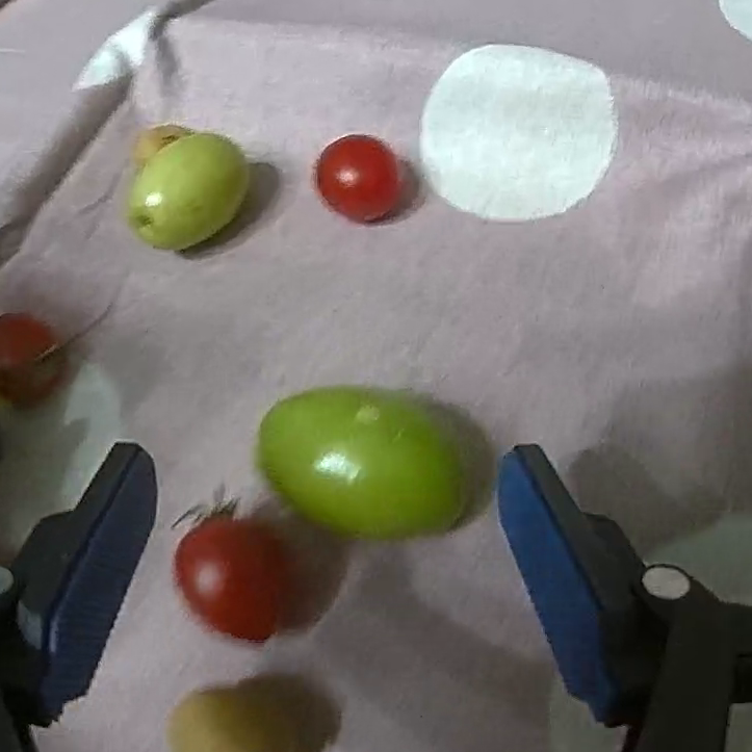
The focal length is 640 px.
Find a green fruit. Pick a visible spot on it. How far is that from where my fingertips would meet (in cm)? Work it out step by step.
Where the fingertips would meet: pixel (340, 469), depth ≈ 12.9 cm
Green fruit: pixel (363, 462), depth ≈ 13.4 cm
Ahead = object depth - fingertip depth = 13.4 - 12.9 = 0.5 cm
Right of the fingertips ≈ 0.5 cm
Down from the fingertips ≈ 0.0 cm
Straight-line distance = sqrt(ahead^2 + right^2 + down^2) = sqrt(0.5^2 + 0.5^2 + 0.0^2) = 0.7 cm
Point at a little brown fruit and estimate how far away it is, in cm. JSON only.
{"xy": [233, 732], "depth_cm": 11.2}
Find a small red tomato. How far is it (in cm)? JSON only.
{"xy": [228, 576], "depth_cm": 13.2}
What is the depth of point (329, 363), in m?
0.187
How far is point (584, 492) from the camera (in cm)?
14.2
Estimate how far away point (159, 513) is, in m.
0.168
